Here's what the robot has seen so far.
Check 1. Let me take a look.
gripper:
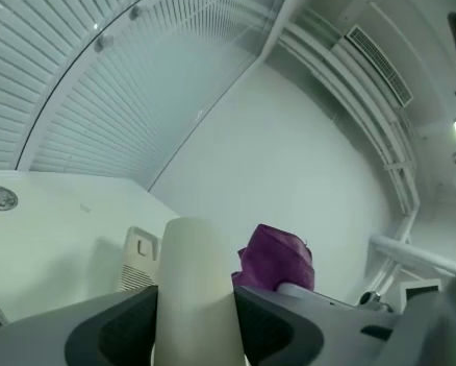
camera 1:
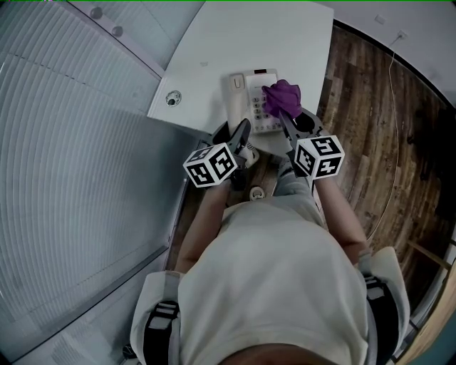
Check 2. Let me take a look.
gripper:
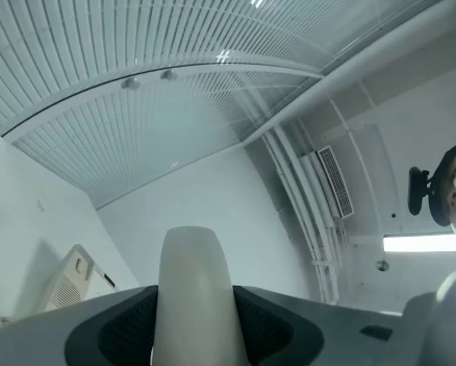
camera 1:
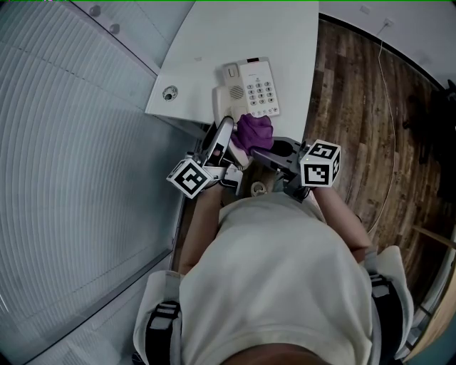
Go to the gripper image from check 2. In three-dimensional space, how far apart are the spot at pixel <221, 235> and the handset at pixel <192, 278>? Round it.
They're about 161 cm apart.
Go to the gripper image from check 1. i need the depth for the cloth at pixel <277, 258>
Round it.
Roughly 17 cm from the viewpoint.
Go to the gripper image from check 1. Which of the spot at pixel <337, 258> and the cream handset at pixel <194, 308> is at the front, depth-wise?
Looks like the cream handset at pixel <194, 308>.
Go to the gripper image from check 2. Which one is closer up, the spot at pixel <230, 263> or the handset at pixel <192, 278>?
The handset at pixel <192, 278>, it seems.
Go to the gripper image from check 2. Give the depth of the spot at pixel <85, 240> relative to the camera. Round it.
Maybe 36 cm.
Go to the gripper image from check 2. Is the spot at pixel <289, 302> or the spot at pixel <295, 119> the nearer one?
The spot at pixel <289, 302>, by the look of it.
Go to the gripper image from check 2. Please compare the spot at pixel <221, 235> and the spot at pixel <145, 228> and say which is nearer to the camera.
The spot at pixel <145, 228> is nearer.
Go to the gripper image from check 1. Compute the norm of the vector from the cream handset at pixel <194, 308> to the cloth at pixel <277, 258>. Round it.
12 cm or so.
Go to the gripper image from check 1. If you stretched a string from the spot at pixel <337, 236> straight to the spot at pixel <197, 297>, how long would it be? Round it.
About 226 cm, straight-line.
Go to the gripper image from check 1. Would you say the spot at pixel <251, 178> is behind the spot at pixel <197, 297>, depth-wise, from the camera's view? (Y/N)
Y
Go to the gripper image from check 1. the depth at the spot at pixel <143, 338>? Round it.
The spot at pixel <143, 338> sits about 6 cm away.
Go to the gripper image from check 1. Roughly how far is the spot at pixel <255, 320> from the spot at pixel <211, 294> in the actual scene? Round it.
Roughly 3 cm in a straight line.
